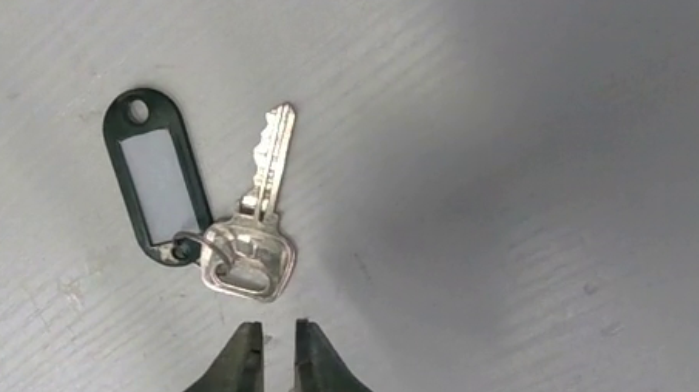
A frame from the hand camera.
<question>Would you be wrong to say the black label tag @ (156, 178) is in neither the centre nor the left of the picture?
[A] no
[B] yes</question>
<answer>[B] yes</answer>
<question>Laying a cloth over one half of the frame, left or right, which half leaves the black label tag @ (156, 178) uncovered?
[A] right
[B] left</question>
<answer>[A] right</answer>
